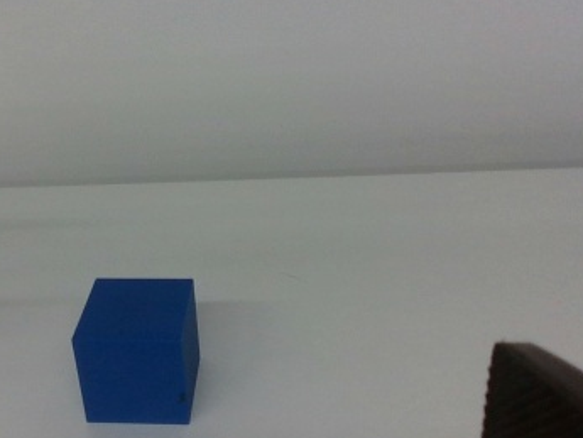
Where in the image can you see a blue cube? (137,350)
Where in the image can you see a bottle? I can't see the bottle here.
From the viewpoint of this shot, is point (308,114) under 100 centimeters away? yes
